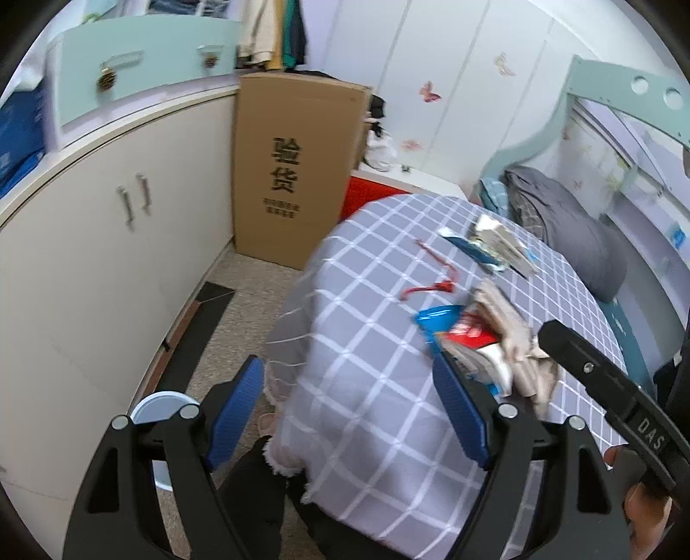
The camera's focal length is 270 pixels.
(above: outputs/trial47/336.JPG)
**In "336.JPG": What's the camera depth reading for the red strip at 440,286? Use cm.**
The photo places the red strip at 440,286 at a depth of 26.8 centimetres.

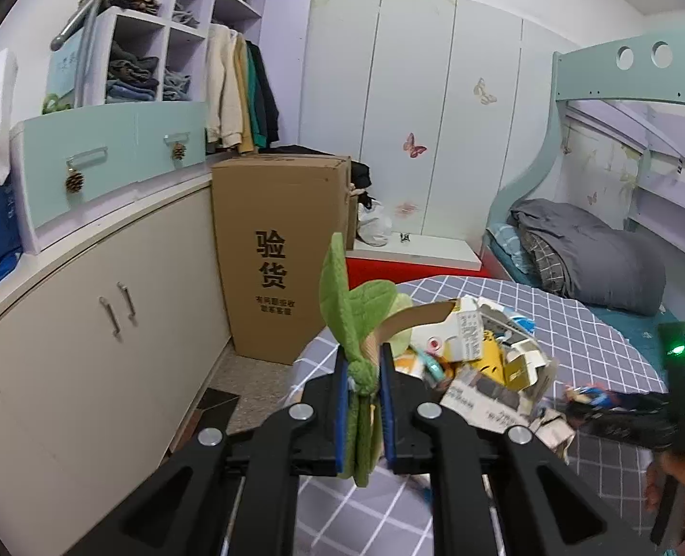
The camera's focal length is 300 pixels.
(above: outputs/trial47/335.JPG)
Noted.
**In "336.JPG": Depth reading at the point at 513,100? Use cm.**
From where the picture was taken, the point at 513,100 is about 100.8 centimetres away.

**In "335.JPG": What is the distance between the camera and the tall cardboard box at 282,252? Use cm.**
The camera sees the tall cardboard box at 282,252 at a depth of 98.0 centimetres.

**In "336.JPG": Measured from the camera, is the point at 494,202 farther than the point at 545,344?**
yes

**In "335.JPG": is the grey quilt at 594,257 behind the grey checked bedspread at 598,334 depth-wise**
yes

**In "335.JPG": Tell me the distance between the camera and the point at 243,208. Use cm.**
The camera depth at the point at 243,208 is 91.4 centimetres.

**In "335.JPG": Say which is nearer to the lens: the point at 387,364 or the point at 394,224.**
Depth-wise, of the point at 387,364 and the point at 394,224, the nearer is the point at 387,364.

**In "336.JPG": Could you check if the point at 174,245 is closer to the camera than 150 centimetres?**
yes

